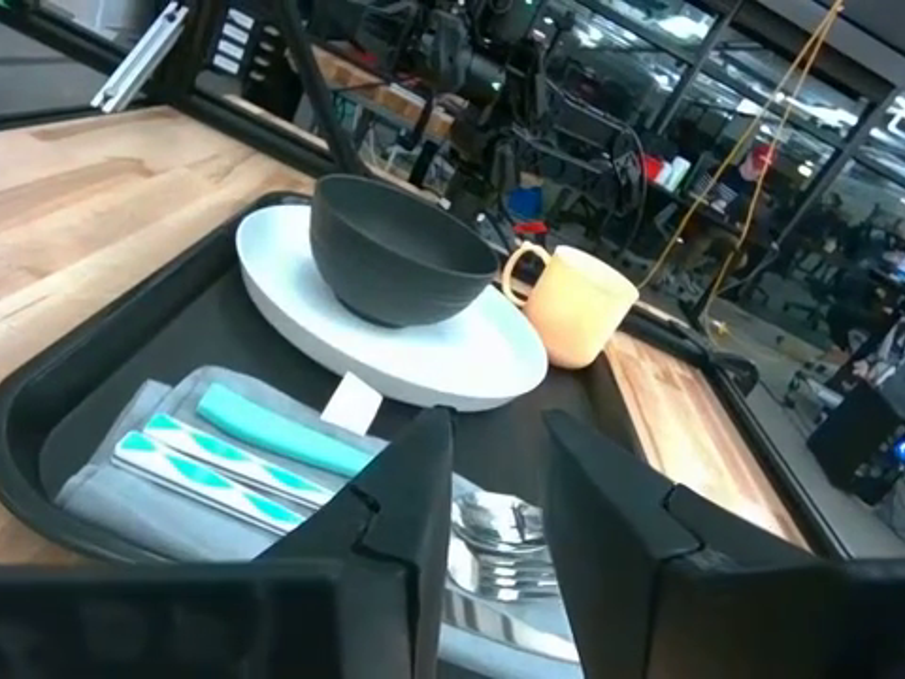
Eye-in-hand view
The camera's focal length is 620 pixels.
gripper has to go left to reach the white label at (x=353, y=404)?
Yes
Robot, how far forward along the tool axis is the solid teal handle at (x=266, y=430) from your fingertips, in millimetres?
Around 178 millimetres
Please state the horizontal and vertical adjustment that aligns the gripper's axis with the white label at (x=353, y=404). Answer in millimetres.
65 millimetres to the left, 106 millimetres down
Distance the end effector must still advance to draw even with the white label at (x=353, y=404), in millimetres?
Around 222 millimetres
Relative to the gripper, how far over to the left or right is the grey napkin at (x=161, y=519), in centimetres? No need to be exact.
12 centimetres to the left
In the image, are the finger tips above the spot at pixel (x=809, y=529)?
Yes
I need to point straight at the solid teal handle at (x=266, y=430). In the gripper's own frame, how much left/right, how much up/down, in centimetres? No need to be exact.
10 centimetres to the left, 10 centimetres down
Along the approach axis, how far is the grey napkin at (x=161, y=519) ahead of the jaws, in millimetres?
Around 99 millimetres
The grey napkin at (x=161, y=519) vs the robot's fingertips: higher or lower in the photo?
Lower
